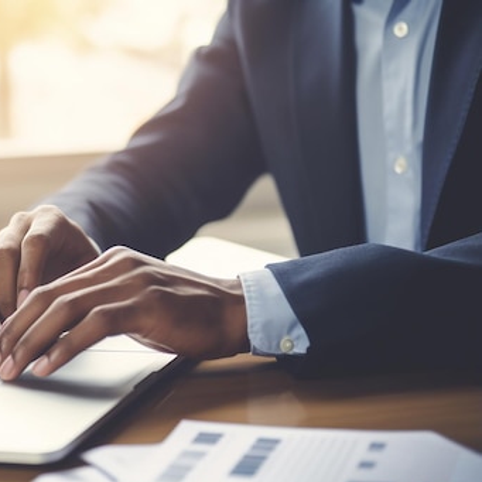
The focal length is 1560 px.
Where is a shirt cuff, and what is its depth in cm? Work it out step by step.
Position in the image: (272, 317)
Endpoints: (250, 272), (289, 354)
Size in pixels = √((289 - 250)² + (354 - 272)²) = 91 px
Actual size ≈ 6.3 cm
Distance from the camera = focal length × actual size / size in pixels = 1560 × 6.3 / 91 = 108.0 cm
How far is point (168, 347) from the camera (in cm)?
108.6
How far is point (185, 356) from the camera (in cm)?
110.3
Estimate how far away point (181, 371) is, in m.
1.10
